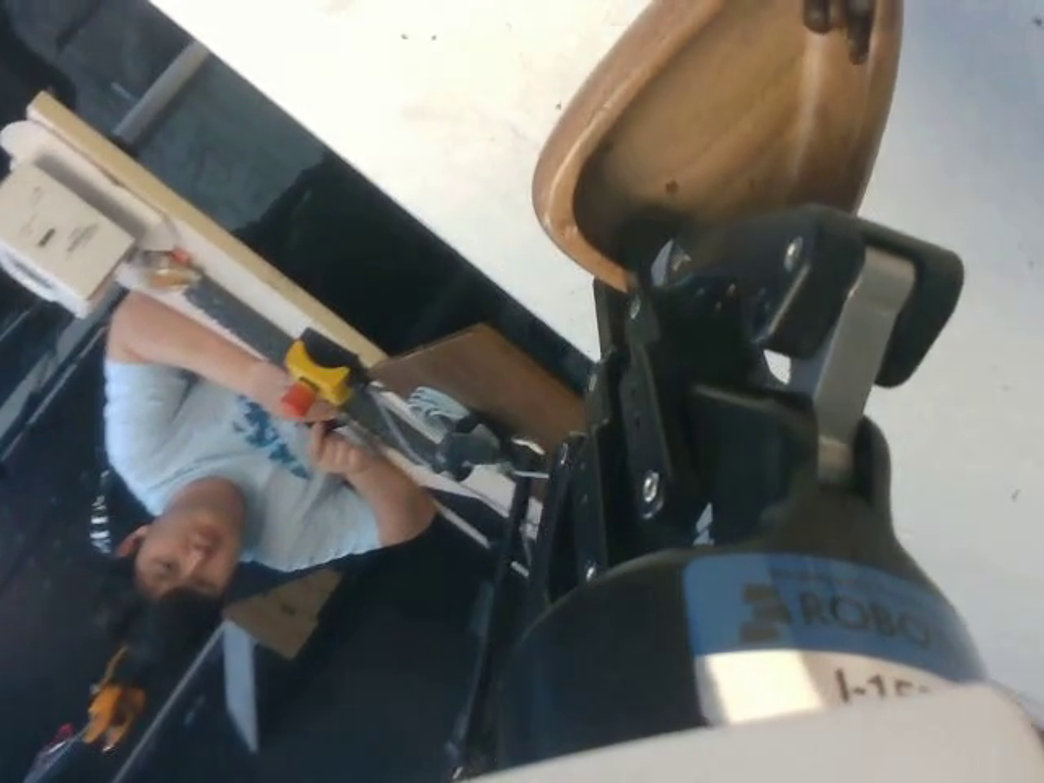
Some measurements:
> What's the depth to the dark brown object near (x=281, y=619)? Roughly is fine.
~3.26 meters
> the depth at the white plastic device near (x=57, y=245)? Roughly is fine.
~1.11 meters
